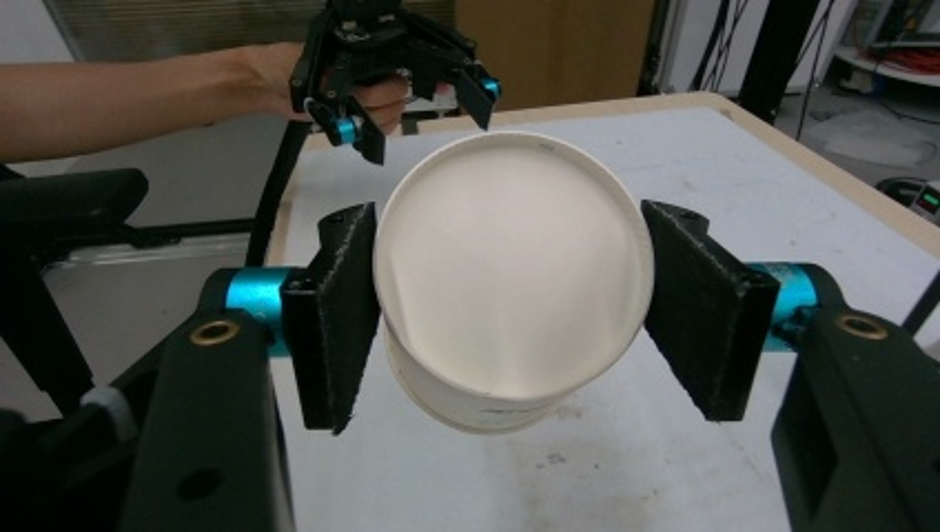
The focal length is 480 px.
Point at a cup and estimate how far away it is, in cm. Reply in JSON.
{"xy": [511, 291], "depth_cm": 9.9}
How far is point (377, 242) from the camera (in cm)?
9.4
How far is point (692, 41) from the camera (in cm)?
188.6
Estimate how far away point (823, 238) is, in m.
0.390
